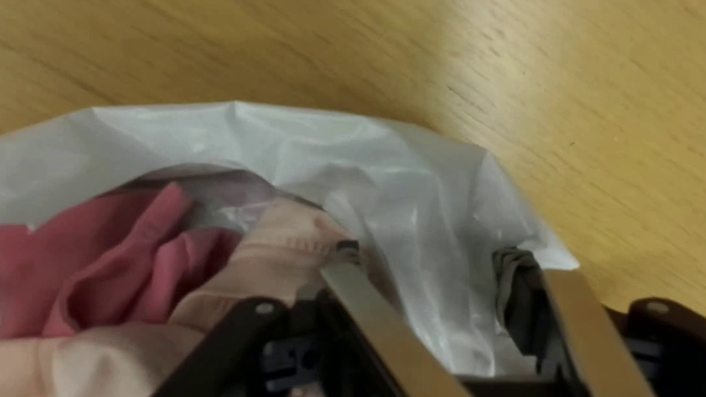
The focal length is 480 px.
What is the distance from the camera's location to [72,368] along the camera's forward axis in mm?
117

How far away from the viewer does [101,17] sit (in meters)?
0.148

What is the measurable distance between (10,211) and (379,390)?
0.134 meters

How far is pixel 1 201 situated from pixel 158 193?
0.048 m

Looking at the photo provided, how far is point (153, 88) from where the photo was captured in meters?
0.158

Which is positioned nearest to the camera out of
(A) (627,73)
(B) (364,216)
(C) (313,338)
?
(C) (313,338)

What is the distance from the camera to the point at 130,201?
156 mm

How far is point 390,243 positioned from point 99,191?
0.094 m

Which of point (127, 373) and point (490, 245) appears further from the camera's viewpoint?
point (490, 245)

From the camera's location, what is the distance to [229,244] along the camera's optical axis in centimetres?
16.1

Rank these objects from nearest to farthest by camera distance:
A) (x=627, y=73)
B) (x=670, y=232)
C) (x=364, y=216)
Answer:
(x=364, y=216) < (x=627, y=73) < (x=670, y=232)

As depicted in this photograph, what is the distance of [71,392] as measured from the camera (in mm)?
116

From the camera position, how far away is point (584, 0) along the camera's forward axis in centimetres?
16.6

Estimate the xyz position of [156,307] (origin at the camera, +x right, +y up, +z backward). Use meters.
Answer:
(-0.061, -0.034, -0.146)

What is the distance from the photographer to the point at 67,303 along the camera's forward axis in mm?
138

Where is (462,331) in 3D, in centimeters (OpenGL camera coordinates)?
(3.5, -4.2, -15.2)

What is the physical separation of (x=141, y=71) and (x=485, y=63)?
0.117 metres

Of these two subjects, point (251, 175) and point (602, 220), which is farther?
point (602, 220)

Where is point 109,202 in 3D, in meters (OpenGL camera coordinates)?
(-0.080, -0.001, -0.154)

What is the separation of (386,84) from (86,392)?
0.128m

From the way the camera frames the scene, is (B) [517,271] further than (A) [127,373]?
Yes

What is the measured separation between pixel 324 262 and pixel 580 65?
0.383ft

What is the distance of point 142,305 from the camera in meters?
0.148
